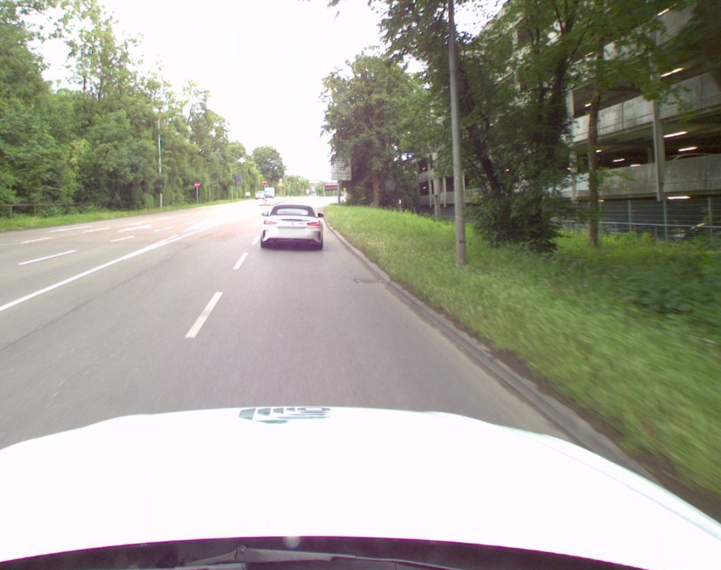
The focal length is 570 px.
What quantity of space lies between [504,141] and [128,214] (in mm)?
30621

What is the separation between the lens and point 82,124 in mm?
39642

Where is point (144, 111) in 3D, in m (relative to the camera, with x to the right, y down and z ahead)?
(-17.54, -13.75, 42.44)

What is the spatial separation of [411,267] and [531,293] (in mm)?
3778

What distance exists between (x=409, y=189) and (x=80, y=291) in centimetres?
6008

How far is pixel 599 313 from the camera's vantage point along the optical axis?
18.9 ft

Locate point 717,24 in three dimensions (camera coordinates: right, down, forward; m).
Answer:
(3.89, -2.86, 6.53)

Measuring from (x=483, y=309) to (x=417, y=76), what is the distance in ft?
34.1

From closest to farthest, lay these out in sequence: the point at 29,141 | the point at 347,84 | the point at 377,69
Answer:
1. the point at 377,69
2. the point at 29,141
3. the point at 347,84

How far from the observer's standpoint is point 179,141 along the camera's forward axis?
175 ft

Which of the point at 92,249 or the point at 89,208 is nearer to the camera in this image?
the point at 92,249

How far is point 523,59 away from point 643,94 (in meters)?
3.88

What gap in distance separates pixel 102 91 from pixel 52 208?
16.0 m

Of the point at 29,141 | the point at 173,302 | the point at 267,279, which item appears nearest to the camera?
the point at 173,302

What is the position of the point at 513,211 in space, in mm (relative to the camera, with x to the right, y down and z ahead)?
(3744, -1892, 14841)

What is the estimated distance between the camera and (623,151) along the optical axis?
37.4 meters

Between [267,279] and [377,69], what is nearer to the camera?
[267,279]

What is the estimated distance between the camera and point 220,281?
10.2 metres

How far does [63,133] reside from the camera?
111ft

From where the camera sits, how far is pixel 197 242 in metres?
17.9

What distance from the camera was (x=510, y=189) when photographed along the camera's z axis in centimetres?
1613

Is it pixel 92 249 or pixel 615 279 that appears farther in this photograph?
pixel 92 249

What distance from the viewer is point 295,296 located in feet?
29.6
